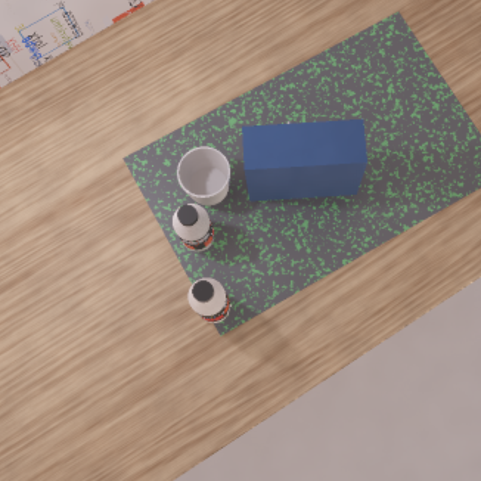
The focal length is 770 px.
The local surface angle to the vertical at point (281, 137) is 90°.
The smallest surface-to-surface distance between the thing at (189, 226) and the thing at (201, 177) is 0.6 in.
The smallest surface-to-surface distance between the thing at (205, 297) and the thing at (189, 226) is 2.6 in.
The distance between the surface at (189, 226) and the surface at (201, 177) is 6.2 in.
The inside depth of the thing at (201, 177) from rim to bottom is 2.9 in.
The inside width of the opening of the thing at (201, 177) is 3.0 in.
